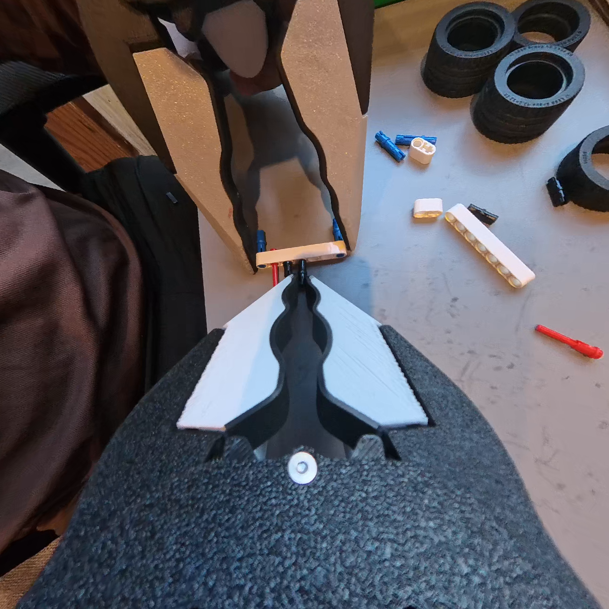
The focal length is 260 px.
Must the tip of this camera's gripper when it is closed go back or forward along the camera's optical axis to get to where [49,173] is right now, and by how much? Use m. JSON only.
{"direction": "forward", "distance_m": 0.214}

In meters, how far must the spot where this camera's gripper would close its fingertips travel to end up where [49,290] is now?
0.19

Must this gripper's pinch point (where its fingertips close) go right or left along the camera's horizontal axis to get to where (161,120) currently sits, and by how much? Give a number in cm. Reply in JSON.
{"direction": "left", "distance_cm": 5.9}

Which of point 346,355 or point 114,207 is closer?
point 346,355

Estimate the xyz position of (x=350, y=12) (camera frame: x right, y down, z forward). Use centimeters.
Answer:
(1.6, -10.4, 9.0)

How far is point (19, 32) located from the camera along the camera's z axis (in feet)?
0.62

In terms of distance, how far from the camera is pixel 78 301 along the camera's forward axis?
0.20 meters

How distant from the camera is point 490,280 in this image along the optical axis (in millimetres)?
138

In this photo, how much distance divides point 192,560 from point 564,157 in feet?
0.76

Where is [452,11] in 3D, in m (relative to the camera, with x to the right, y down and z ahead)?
(0.087, -0.172, 0.151)

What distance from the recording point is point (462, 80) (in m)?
0.15

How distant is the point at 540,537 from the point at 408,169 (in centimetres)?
17.1

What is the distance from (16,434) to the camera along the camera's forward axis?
6.71 inches

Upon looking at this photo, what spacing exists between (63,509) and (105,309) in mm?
191

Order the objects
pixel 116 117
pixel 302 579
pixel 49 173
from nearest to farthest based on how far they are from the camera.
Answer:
1. pixel 302 579
2. pixel 49 173
3. pixel 116 117

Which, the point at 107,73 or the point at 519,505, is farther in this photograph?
the point at 107,73

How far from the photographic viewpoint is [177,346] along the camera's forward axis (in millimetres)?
256

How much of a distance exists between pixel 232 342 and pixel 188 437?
0.03 meters

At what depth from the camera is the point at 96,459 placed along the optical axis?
22.5 cm

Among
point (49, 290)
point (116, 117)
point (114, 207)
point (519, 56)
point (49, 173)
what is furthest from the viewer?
point (116, 117)

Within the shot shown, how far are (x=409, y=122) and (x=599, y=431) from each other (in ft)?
0.64

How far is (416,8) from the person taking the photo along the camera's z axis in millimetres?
184

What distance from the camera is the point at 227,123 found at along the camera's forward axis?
11.7 centimetres

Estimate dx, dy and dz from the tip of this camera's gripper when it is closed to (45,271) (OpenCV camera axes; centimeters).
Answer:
(-19.2, -1.1, 3.7)

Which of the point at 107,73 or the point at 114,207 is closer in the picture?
the point at 107,73

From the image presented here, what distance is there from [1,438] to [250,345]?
0.21 m

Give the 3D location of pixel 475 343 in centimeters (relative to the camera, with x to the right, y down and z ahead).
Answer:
(8.9, 2.0, 13.2)
